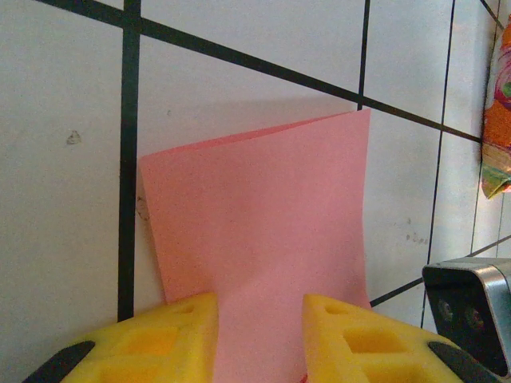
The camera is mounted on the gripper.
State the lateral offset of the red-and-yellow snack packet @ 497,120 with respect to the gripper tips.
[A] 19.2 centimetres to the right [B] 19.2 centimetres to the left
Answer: A
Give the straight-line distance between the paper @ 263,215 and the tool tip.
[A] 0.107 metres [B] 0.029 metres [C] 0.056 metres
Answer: B
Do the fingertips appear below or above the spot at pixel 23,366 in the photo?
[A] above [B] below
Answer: A
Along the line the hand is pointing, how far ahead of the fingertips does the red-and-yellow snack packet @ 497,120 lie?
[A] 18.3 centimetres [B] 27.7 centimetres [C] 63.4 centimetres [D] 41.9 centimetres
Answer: A
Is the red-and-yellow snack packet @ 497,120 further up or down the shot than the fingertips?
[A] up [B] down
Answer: A
